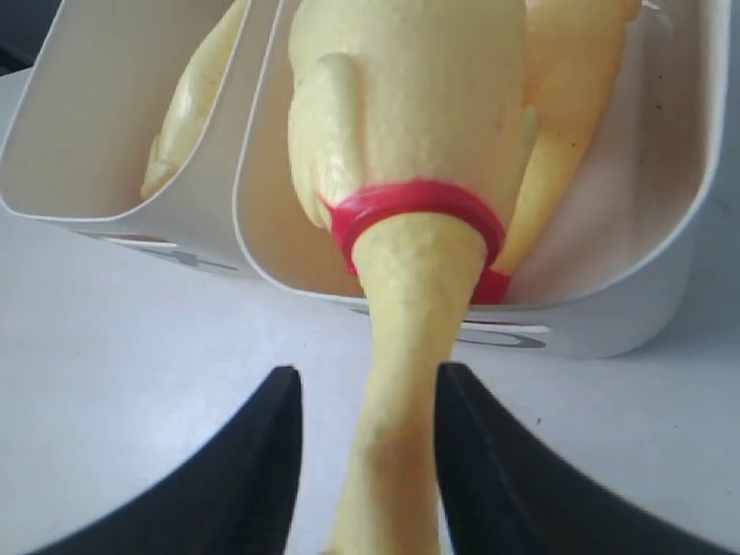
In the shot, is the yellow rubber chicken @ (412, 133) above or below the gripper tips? above
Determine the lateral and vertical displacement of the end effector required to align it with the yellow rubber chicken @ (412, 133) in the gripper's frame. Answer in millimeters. right 14, up 47
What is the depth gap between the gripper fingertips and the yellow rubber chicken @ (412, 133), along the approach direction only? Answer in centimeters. 6.6
